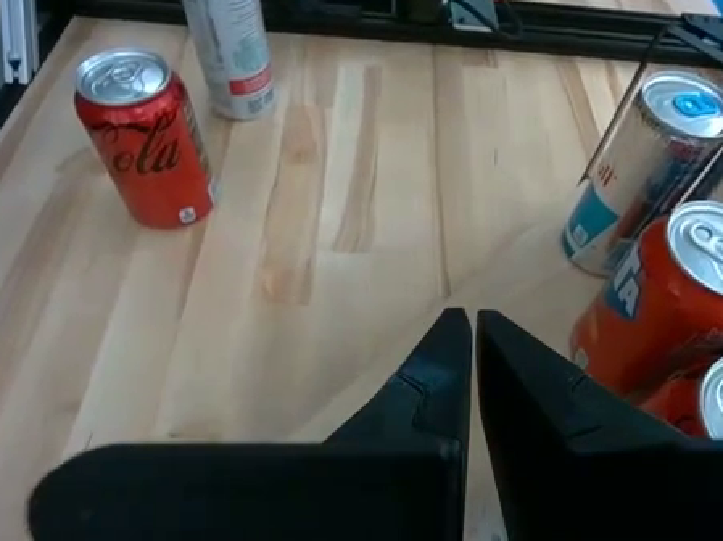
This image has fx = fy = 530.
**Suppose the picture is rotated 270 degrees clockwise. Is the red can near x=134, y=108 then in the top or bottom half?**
Bottom.

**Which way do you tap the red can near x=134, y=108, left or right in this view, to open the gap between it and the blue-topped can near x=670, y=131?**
Left.

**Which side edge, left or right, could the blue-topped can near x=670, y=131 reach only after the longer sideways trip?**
Left.

